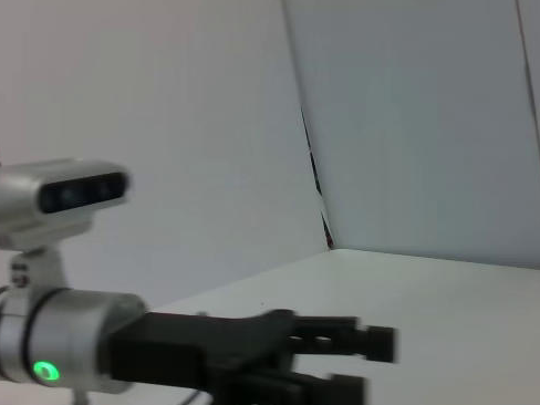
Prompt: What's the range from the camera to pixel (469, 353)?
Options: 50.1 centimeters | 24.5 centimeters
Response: 50.1 centimeters

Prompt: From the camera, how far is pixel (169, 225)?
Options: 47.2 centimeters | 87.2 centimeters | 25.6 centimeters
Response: 87.2 centimeters

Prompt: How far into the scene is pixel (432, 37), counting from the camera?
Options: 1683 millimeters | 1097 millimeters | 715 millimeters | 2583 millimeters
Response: 715 millimeters

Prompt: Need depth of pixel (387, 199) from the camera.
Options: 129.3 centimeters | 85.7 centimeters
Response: 85.7 centimeters

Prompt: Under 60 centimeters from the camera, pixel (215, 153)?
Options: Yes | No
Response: No

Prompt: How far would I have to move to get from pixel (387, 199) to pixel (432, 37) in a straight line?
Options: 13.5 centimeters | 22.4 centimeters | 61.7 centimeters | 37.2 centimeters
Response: 22.4 centimeters

